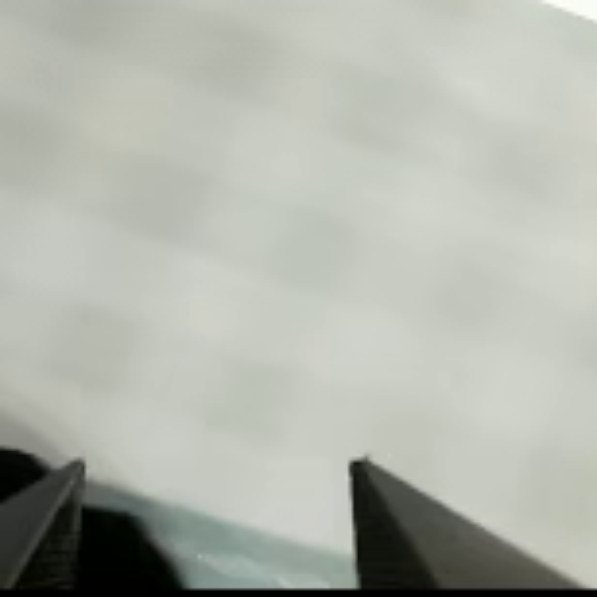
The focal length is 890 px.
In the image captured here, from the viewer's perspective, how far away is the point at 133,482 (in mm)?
409

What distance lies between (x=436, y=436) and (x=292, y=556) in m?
0.09

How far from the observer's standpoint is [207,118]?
43.9cm

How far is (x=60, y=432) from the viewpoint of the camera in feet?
1.33

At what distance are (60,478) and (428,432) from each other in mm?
279

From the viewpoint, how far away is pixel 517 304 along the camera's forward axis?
1.455 feet

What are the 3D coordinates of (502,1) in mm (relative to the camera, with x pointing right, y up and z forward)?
(104, 152, 473)

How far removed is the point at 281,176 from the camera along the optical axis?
44.0cm

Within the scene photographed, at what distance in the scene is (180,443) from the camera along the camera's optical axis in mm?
413

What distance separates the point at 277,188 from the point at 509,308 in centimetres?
12.7

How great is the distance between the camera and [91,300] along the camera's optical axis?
41.6 centimetres

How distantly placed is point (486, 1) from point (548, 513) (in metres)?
0.26

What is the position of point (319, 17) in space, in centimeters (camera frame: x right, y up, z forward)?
(1.0, 14.3, 45.8)

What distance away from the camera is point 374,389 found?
430mm

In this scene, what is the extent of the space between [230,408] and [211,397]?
1.1 centimetres

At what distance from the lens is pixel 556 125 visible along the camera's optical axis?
46.5cm

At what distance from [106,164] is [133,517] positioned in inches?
6.69

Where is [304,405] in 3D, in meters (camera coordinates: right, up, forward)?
(0.003, -0.051, 0.425)
